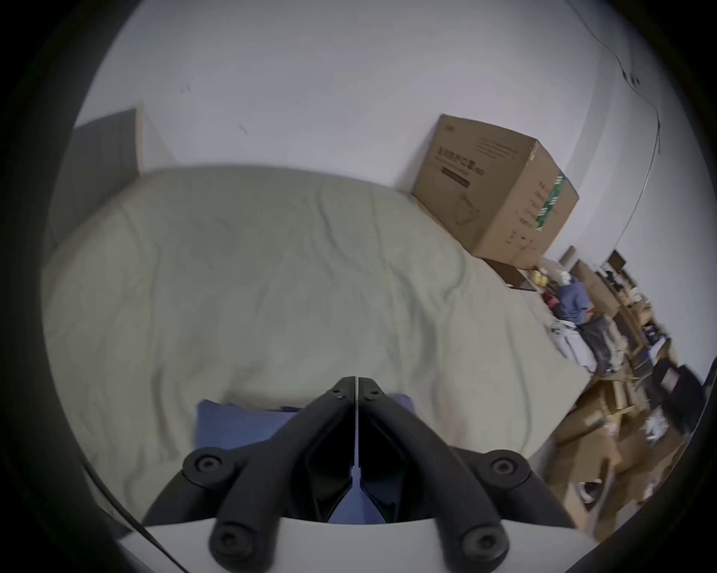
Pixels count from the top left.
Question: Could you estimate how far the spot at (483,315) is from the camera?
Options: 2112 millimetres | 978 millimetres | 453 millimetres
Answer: 453 millimetres

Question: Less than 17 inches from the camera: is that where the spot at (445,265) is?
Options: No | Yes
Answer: No

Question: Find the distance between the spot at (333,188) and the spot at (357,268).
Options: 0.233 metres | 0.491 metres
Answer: 0.491 metres

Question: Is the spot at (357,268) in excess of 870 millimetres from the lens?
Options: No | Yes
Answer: No

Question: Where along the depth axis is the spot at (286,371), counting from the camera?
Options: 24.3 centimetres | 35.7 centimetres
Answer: 24.3 centimetres

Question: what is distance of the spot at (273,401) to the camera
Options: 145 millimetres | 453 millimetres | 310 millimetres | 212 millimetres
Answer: 212 millimetres

